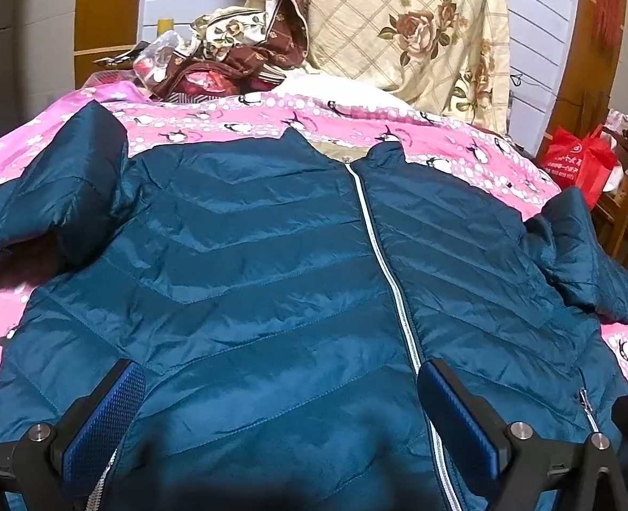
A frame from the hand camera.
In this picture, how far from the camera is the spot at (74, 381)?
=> 13.7 centimetres
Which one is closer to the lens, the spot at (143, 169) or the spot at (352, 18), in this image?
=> the spot at (143, 169)
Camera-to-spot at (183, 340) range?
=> 18.0 centimetres
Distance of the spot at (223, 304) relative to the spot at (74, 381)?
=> 10.9 centimetres
